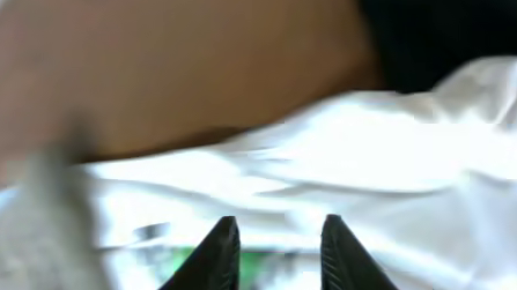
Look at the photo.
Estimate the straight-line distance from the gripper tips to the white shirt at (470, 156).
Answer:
12.5 centimetres
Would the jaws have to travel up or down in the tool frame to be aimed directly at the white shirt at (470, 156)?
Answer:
down
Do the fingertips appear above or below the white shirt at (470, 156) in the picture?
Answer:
below
